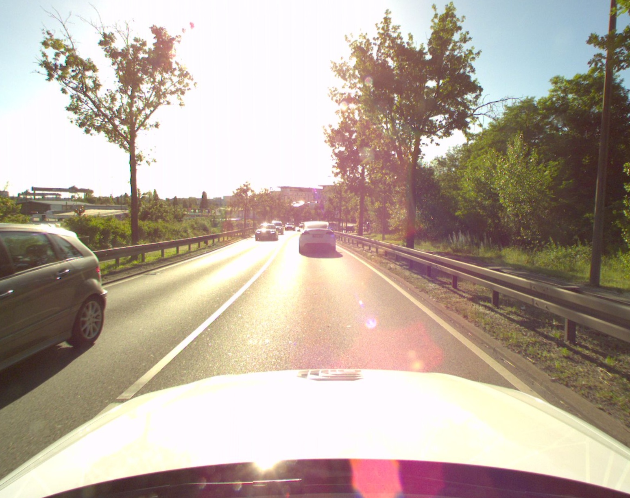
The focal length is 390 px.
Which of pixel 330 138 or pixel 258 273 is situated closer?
pixel 258 273

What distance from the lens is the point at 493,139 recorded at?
28.7 meters

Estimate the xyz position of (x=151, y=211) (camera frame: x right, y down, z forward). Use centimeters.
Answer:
(-1308, -300, 3191)

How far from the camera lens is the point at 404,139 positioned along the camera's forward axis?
49.4 feet

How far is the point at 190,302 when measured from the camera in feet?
26.6

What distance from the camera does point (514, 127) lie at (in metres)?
27.8

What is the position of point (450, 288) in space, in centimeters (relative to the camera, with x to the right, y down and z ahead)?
(295, 83, 854)

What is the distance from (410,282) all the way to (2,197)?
2206 centimetres

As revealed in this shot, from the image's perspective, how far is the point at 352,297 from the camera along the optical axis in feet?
26.3

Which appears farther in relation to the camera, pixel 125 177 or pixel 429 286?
pixel 125 177

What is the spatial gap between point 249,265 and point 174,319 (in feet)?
27.3

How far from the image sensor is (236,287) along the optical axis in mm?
9550

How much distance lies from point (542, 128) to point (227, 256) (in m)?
24.3

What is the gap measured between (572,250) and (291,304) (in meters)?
11.4

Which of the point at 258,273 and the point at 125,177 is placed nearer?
the point at 258,273

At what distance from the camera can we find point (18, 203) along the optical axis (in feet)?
67.6

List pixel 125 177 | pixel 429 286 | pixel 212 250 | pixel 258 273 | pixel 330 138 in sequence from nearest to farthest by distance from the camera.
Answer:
pixel 429 286, pixel 258 273, pixel 125 177, pixel 212 250, pixel 330 138

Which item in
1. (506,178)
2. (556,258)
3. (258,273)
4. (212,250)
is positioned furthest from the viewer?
(212,250)

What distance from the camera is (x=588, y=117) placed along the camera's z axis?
2434 cm

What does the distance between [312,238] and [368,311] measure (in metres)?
12.5

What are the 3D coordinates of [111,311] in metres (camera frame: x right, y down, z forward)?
(-2.94, 0.87, 5.85)

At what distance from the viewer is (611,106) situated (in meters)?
8.96

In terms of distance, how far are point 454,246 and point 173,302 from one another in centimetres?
1745
